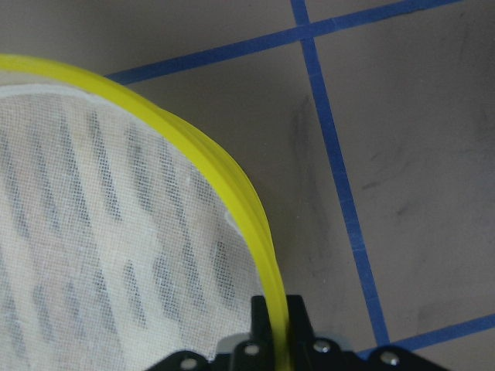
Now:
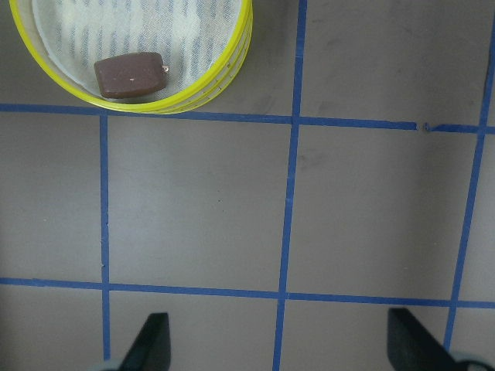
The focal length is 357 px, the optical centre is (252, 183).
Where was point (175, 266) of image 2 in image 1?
out of view
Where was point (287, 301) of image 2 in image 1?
out of view
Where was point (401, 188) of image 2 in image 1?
out of view
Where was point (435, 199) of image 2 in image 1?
out of view
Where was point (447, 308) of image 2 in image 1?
out of view
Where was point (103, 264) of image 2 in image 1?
out of view
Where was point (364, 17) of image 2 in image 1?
[441, 157]
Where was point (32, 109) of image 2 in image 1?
out of view
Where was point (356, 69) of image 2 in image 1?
[456, 238]
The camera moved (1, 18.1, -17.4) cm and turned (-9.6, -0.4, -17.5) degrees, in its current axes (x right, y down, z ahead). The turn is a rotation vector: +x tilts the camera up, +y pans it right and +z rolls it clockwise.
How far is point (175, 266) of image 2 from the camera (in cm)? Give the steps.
Match in image 1: out of view, so can't triangulate
Estimated depth ~ 49.0 cm
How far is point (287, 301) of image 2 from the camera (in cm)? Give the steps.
Match in image 1: out of view, so can't triangulate
Estimated depth ~ 49.7 cm
